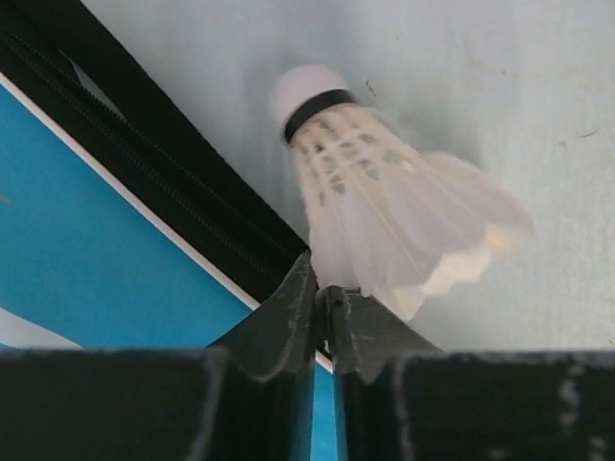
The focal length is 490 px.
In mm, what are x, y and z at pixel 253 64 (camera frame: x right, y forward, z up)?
(-19, 172, 59)

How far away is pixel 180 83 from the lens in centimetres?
18.2

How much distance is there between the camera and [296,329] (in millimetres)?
91

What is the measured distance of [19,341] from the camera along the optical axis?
0.675 ft

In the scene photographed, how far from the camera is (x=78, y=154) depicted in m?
0.160

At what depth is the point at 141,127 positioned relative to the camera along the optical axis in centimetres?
18.7

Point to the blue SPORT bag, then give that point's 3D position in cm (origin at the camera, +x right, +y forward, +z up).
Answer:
(35, 241), at (-9.9, 18.3, -0.4)

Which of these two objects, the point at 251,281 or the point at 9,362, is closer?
the point at 9,362

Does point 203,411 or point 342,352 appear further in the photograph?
point 342,352

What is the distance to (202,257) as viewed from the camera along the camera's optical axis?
160mm

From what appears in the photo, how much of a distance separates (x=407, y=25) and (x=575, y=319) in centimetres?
11.3

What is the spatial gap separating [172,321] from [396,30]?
12.6cm

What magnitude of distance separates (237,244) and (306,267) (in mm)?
39

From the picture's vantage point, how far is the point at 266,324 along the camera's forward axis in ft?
0.305

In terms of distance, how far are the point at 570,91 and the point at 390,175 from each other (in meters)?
0.064

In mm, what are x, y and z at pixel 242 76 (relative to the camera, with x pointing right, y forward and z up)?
(-23, 175, 55)

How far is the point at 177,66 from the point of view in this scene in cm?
18.1

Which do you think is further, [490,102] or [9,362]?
[490,102]

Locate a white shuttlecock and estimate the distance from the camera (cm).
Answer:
(376, 199), 13.5 cm
